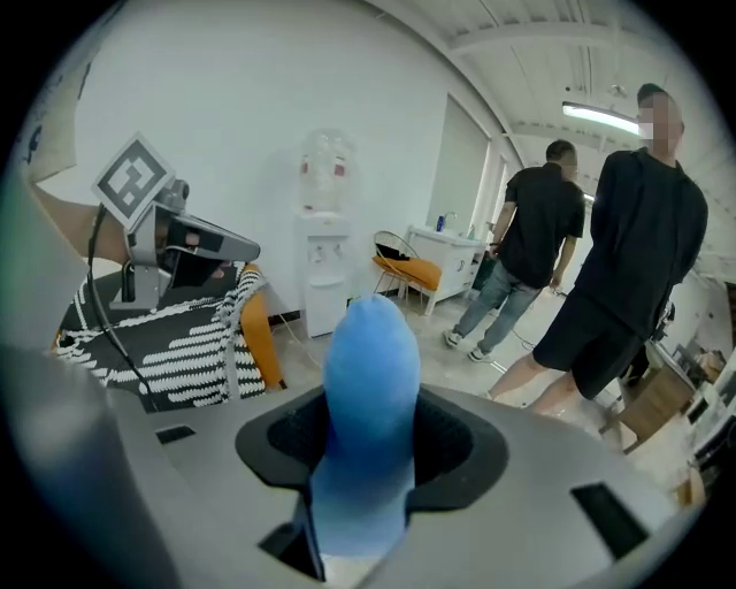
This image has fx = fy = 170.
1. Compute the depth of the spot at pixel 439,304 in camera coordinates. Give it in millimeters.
2052 millimeters
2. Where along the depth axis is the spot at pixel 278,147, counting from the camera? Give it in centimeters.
77.8 centimeters
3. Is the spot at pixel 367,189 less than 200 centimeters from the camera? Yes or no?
Yes
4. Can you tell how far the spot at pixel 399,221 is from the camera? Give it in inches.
62.6 inches
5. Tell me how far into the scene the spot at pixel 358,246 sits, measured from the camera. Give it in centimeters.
145.4 centimeters
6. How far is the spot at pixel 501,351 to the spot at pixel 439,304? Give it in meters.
0.883 meters
